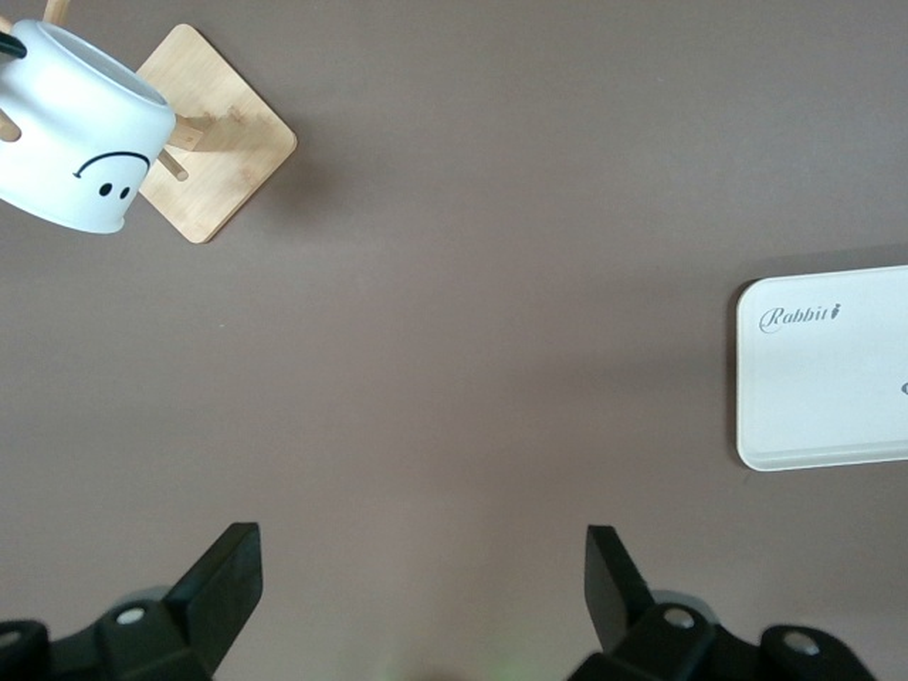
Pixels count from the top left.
Suppose the wooden peg at (172,162) stays put and the gripper edges left from the camera's view. Does the gap between them shrink?
A. yes
B. no
A
If the two vertical halves of the frame changed places, would the wooden peg at (172,162) be found to the right of the centre line?
A. no
B. yes
B
